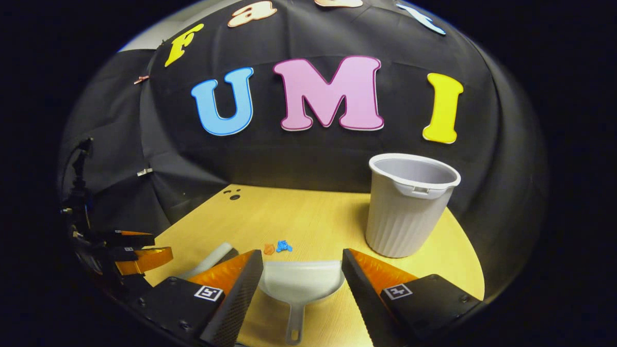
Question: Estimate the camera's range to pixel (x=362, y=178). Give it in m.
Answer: Approximately 0.648 m.

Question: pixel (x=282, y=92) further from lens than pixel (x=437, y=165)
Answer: Yes.

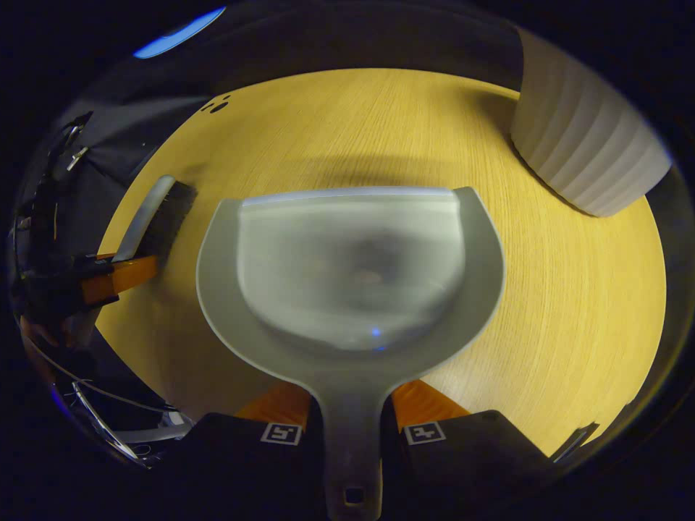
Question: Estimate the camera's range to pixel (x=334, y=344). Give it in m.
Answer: Approximately 0.140 m.

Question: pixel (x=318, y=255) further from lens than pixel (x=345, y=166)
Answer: No.

